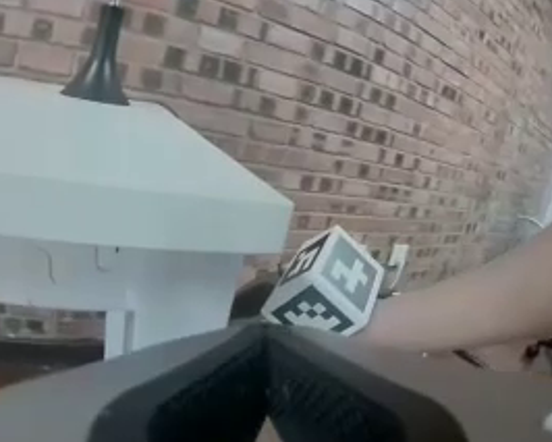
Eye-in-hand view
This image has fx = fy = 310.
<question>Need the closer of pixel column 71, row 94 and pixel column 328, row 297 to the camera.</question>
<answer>pixel column 328, row 297</answer>
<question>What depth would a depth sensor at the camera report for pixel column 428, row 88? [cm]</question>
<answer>101.2</answer>
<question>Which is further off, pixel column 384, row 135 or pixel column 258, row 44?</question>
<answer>pixel column 384, row 135</answer>
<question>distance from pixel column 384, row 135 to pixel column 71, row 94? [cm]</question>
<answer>91.6</answer>
